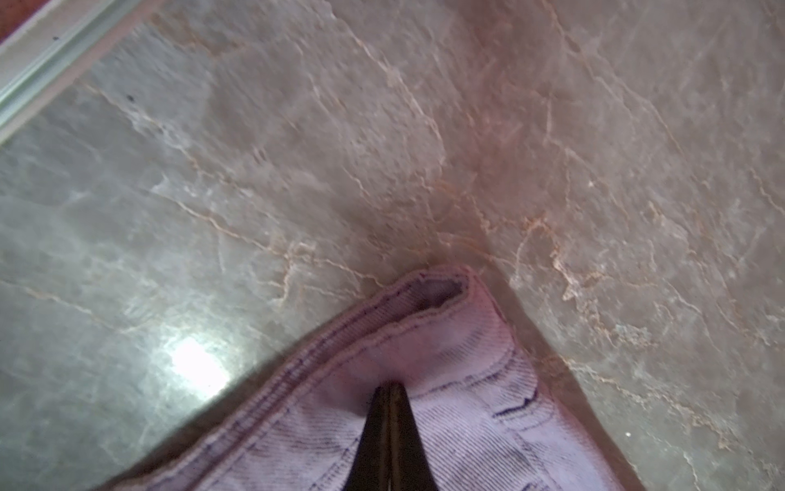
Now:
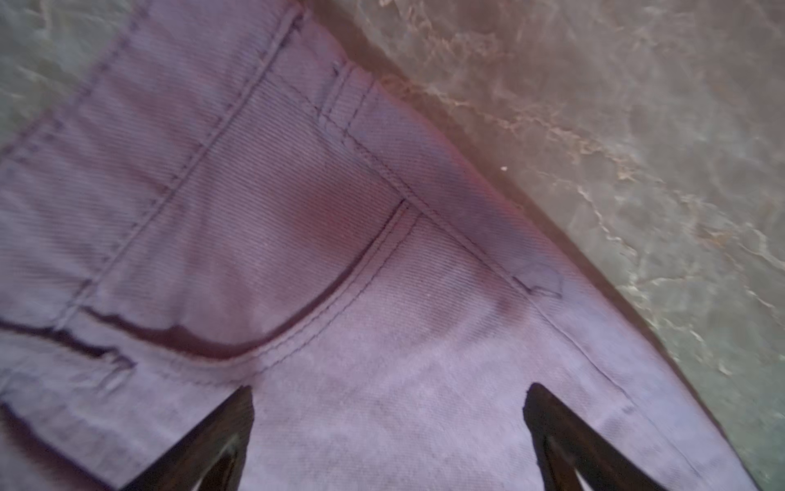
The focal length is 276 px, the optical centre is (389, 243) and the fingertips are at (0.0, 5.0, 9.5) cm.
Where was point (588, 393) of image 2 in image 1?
out of view
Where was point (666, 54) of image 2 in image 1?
[776, 352]
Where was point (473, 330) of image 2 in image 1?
out of view
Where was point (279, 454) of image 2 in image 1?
out of view
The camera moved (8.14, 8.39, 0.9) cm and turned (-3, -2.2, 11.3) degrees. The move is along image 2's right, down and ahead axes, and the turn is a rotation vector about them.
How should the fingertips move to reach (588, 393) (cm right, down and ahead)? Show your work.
Same point in image 1: out of view, so can't triangulate
Depth ≈ 14.3 cm
Right of the camera ≈ 10.4 cm
Down from the camera ≈ 7.3 cm
Offset = (right, down, depth) − fingertips = (10.4, 7.3, 14.3) − (0.0, 5.0, 9.5) = (10.4, 2.3, 4.8) cm
Would the fingertips close on that exact spot? no
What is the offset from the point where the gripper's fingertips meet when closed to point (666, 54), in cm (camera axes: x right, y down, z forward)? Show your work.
Same point in image 1: (776, 352)
Lens distortion: small, but non-square pixels can throw off triangulation
Depth ≈ 12.3 cm
Right of the camera ≈ 12.4 cm
Down from the camera ≈ -7.9 cm
Offset = (right, down, depth) − fingertips = (12.4, -7.9, 12.3) − (0.0, 5.0, 9.5) = (12.4, -12.9, 2.8) cm
Would the fingertips close on that exact spot? no
